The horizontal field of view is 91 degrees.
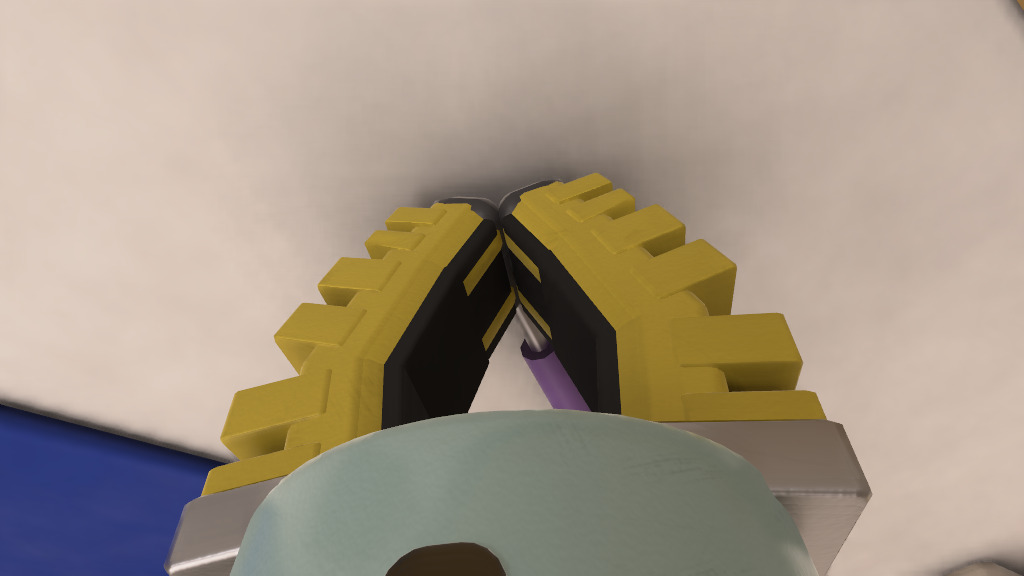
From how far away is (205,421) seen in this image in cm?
16.7

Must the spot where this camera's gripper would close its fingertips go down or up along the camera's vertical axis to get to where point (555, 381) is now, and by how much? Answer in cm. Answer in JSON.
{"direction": "down", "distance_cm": 3.2}

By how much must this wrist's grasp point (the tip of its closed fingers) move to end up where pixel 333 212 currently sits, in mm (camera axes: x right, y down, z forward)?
(-43, -14, 3)

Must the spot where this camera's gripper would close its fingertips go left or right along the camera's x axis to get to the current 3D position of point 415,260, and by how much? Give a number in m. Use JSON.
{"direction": "left", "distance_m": 0.018}

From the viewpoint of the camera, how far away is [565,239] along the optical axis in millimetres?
95

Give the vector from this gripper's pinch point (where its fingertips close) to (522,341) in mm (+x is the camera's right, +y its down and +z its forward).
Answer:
(4, 21, 35)

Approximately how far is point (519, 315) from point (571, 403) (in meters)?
0.04

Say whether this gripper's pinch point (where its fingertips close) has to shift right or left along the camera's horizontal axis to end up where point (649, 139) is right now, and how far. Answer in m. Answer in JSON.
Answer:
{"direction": "right", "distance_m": 0.032}

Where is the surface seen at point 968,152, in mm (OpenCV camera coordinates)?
(111, -33, 122)

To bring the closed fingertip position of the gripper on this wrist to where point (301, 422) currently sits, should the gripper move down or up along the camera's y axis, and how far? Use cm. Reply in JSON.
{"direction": "down", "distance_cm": 2.4}

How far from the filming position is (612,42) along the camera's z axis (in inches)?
4.00

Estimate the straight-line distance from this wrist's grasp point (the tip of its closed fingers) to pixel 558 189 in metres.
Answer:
0.02

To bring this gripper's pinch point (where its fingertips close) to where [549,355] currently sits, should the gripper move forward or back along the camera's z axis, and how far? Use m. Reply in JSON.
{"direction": "forward", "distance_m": 0.023}

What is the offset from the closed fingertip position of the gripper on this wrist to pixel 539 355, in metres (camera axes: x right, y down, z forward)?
(0.008, 0.024, 0.024)

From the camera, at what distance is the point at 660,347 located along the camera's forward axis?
71 millimetres

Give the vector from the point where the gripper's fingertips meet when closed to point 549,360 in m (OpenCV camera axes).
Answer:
(0.011, 0.025, 0.024)

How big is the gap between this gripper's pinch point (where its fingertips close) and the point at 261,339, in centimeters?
7.9

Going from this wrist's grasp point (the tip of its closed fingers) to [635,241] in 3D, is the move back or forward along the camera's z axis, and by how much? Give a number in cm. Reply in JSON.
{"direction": "back", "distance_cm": 2.9}
